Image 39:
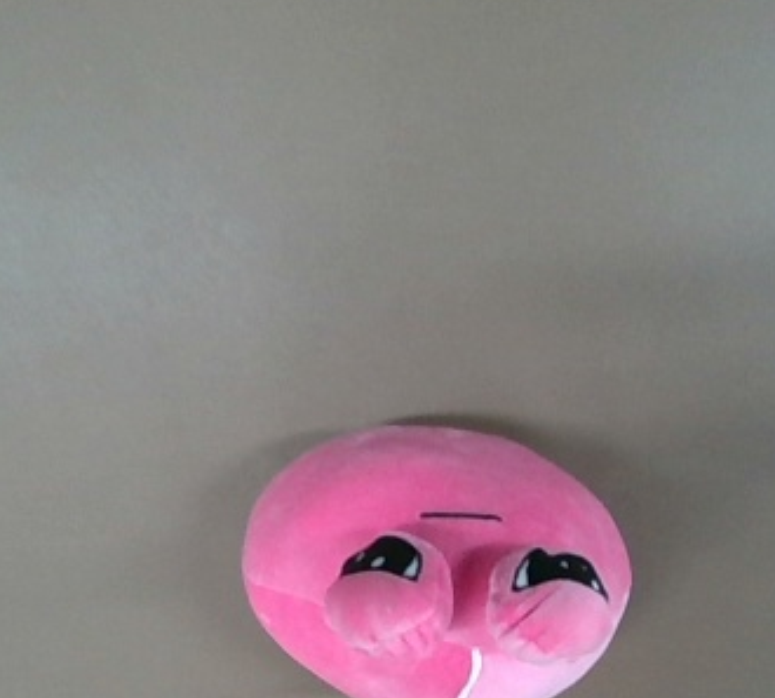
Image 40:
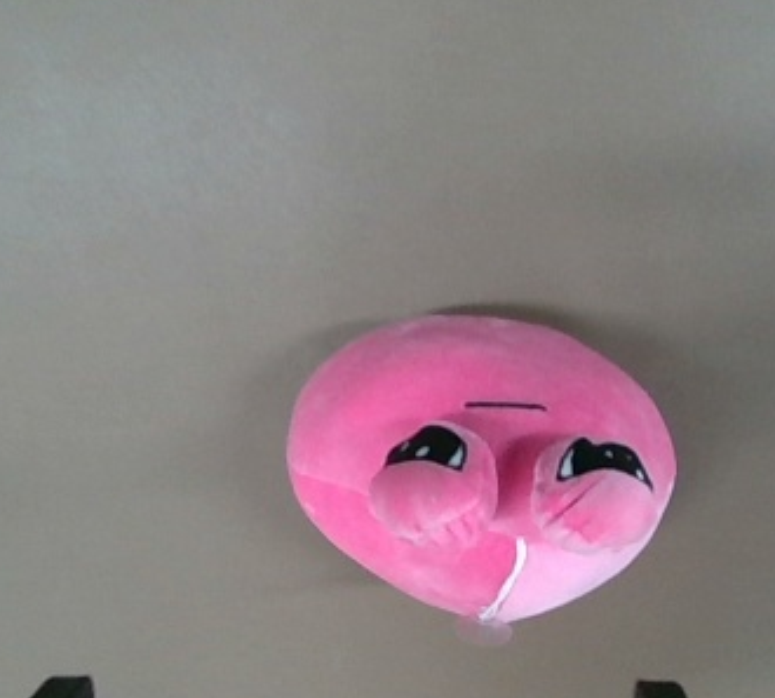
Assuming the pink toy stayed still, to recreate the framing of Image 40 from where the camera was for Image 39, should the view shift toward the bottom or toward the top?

toward the bottom

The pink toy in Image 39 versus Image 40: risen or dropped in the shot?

dropped

